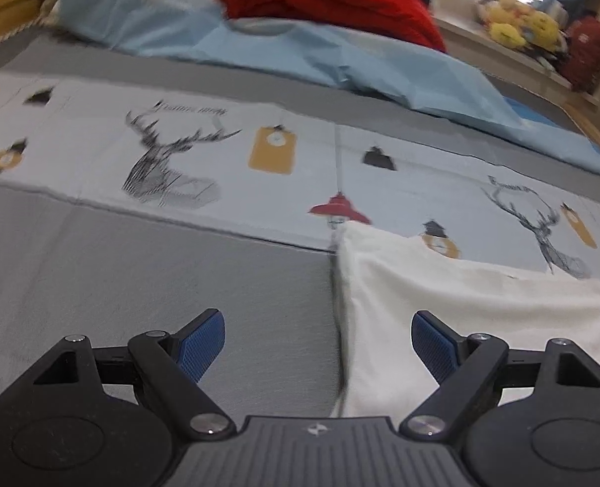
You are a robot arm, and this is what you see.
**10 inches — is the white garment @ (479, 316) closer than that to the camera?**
no

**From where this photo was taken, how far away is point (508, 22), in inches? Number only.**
46

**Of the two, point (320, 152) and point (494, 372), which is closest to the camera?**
point (494, 372)

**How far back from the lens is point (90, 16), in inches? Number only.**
26

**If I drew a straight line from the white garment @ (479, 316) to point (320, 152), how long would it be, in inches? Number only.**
13

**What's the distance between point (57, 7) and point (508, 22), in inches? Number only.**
65

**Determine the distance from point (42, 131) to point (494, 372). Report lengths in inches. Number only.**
25

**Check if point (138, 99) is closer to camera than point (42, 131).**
no

